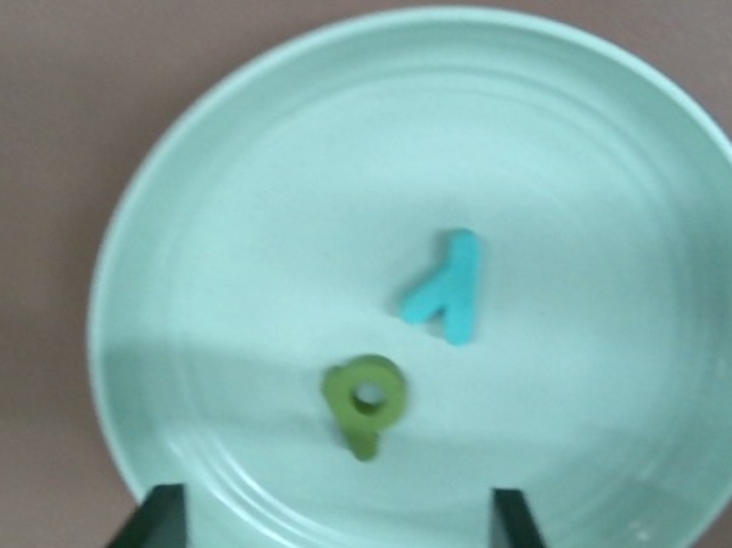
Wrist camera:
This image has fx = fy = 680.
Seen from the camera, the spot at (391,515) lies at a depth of 23.3cm.
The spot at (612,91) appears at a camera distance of 17.7cm.
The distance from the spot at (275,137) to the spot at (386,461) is 11.3cm.
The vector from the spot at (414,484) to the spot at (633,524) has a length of 7.3cm.
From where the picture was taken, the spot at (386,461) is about 22.7cm away.
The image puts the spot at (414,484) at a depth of 23.0cm.
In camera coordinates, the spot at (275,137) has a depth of 18.8cm.
